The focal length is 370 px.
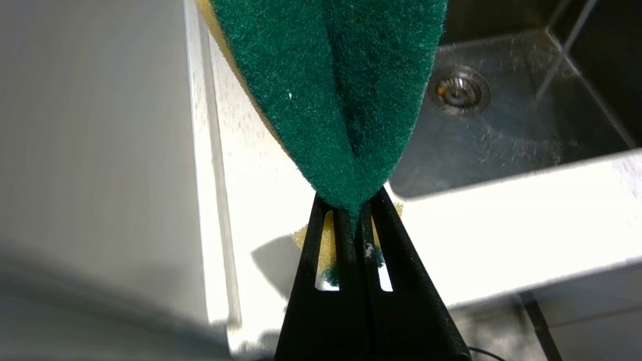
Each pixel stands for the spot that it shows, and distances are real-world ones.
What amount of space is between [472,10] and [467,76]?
12.5 cm

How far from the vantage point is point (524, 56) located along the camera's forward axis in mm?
752

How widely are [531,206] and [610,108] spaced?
457 mm

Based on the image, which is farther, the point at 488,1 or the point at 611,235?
the point at 488,1

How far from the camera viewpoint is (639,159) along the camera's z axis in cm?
35.9

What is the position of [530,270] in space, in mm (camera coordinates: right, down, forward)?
(179, 77, 310)

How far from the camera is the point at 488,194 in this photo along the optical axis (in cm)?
34.3

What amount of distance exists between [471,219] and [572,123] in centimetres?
47.6

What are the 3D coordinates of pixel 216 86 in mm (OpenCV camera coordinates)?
(-113, -102, 402)

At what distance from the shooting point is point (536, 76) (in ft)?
2.368

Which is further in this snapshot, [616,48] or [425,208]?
[616,48]

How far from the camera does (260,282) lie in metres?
0.312

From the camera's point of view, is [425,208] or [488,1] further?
[488,1]

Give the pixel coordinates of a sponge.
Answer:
(331,70)

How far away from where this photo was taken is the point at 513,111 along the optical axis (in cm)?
69.0

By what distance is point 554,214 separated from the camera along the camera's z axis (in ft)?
1.091

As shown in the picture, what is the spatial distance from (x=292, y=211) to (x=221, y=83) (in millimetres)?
172

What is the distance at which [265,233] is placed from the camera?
331 mm
